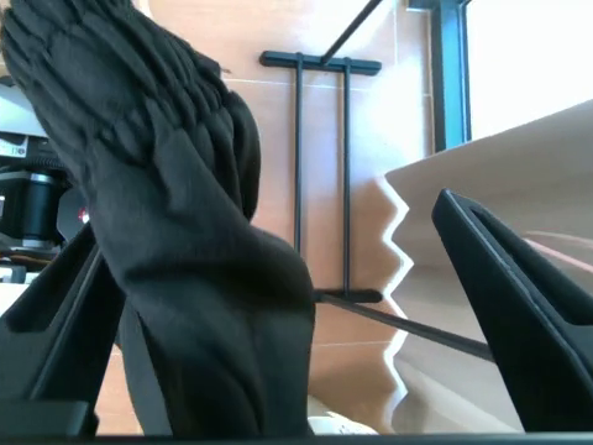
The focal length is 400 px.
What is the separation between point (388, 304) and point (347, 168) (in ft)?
1.49

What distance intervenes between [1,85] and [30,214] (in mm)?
293

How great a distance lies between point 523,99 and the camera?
115.3 cm

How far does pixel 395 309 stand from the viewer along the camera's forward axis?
1.27m

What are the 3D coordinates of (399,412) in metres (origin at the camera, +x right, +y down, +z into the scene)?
(0.322, 0.599, 1.283)

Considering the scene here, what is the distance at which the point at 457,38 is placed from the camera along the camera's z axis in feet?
4.47

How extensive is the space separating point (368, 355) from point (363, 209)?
0.46 meters

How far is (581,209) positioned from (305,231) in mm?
701

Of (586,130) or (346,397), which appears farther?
(346,397)

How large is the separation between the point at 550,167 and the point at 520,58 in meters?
0.52

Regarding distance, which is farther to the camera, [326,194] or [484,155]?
[326,194]

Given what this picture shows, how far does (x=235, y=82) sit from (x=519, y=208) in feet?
2.75

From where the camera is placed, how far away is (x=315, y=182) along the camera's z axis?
127.5 centimetres

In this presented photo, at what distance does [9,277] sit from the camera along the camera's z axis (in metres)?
0.83

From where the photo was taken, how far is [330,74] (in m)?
1.30

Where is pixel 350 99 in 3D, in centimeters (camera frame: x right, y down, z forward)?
(17.0, -39.8, 131.2)

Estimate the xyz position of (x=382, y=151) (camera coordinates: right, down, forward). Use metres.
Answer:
(0.275, -0.232, 1.331)

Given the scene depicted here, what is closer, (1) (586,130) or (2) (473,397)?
(1) (586,130)

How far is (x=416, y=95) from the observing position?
1.37 metres

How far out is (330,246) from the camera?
127.4 centimetres

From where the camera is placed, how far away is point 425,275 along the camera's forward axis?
3.919 ft
